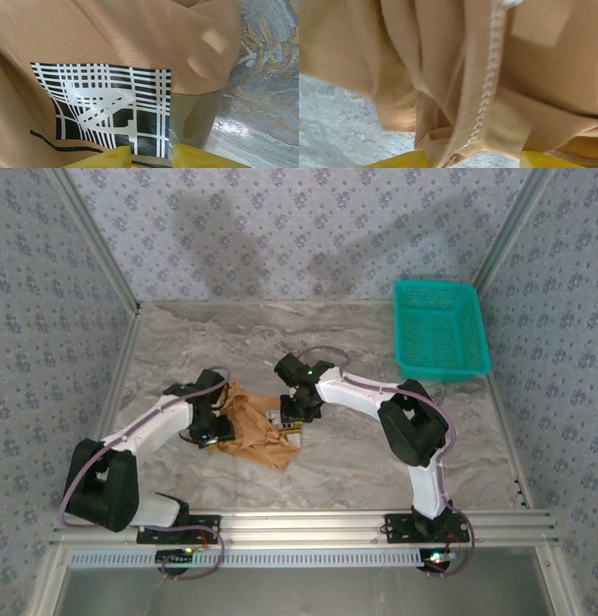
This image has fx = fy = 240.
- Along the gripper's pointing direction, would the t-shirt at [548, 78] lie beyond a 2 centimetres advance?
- No.
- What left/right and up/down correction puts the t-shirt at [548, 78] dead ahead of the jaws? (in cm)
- Right 2.7 centimetres and up 3.2 centimetres.
